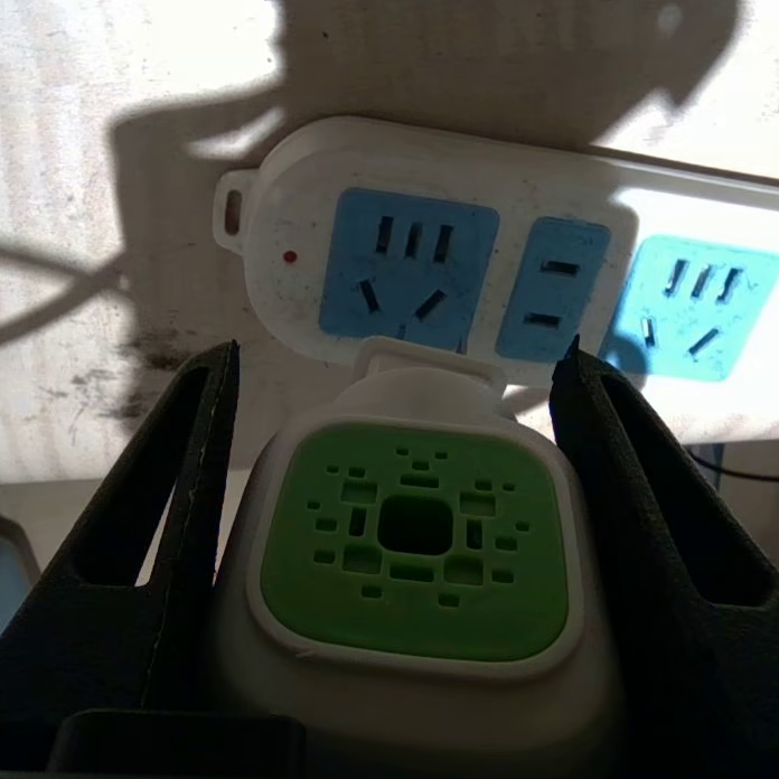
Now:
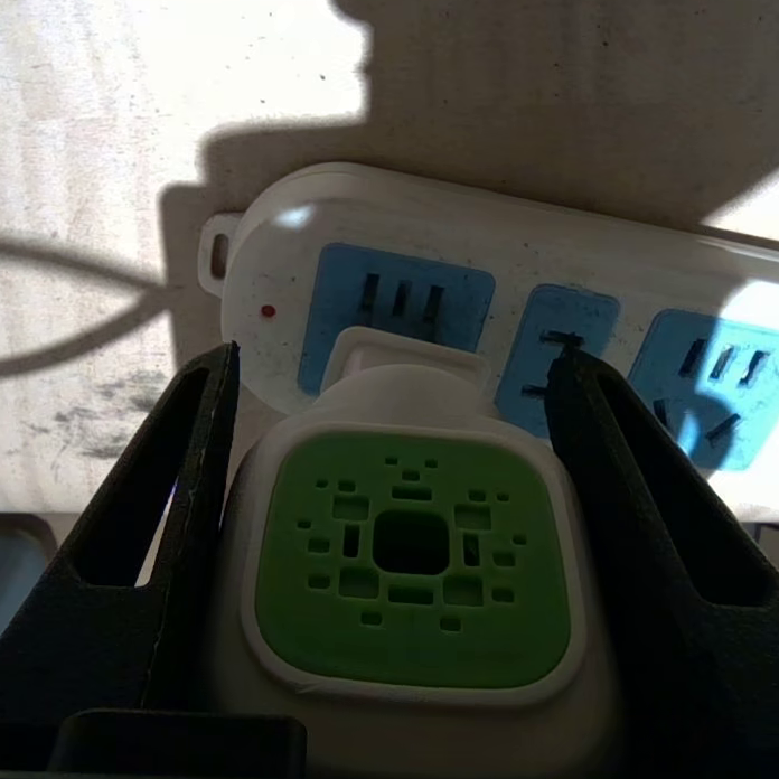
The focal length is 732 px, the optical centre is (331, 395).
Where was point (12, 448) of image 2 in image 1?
[30, 414]
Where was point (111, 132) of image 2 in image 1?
[124, 96]
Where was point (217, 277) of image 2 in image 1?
[231, 232]
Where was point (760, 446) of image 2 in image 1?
[737, 356]
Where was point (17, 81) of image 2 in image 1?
[32, 49]
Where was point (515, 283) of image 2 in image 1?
[517, 217]
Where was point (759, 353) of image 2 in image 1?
[734, 270]
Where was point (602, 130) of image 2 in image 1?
[583, 75]
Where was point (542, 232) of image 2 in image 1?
[537, 168]
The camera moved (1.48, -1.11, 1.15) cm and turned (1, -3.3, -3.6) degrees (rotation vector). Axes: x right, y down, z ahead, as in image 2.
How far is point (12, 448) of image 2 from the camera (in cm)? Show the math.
Same point in image 1: (30, 414)
Lens distortion: small
Without the rotation = (30, 414) rotated by (-1, 3.3, 3.6) degrees = (77, 409)
Shift in x = 77 − 12 = 65 px
Pixels from centre = 77 − 331 = -254 px
Depth = (focal length × move right − pixels from centre × move ahead) ÷ shift = (732 × 1.48 − (-254) × 1.15) ÷ 65 = (1083.36 − (-292.1)) ÷ 65 = 1375.46 ÷ 65 = 21.2 cm
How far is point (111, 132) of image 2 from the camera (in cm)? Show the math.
Same point in image 1: (124, 96)
Lens distortion: small
Without the rotation = (124, 96) rotated by (-1, 3.3, 3.6) degrees = (188, 104)
Shift in x = 188 − 111 = 77 px
Pixels from centre = 188 − 331 = -143 px
Depth = (focal length × move right − pixels from centre × move ahead) ÷ shift = (732 × 1.48 − (-143) × 1.15) ÷ 77 = (1083.36 − (-164.45)) ÷ 77 = 1247.81 ÷ 77 = 16.2 cm
